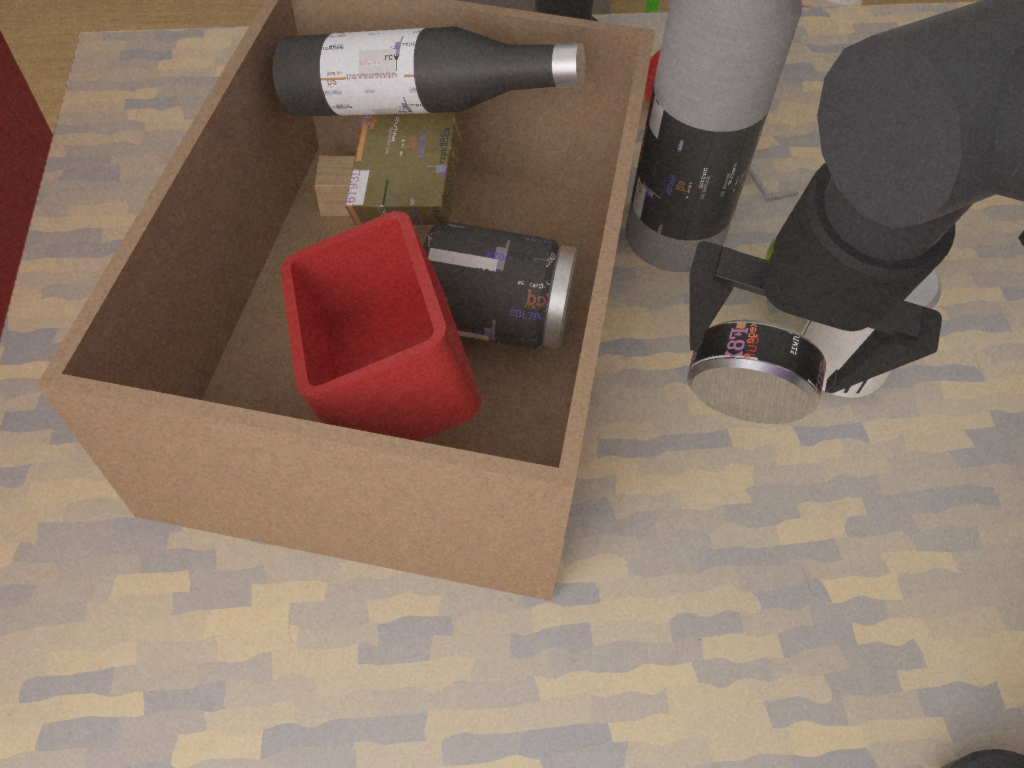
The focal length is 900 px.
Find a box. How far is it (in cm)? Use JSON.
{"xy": [405, 167], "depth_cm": 67.9}
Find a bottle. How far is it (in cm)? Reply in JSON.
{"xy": [413, 71], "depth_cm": 64.4}
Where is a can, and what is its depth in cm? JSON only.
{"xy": [757, 372], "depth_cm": 55.1}
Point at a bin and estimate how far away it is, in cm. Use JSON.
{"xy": [370, 321], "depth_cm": 64.9}
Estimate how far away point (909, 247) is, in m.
0.39
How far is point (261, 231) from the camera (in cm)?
74.4
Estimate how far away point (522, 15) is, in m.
0.69
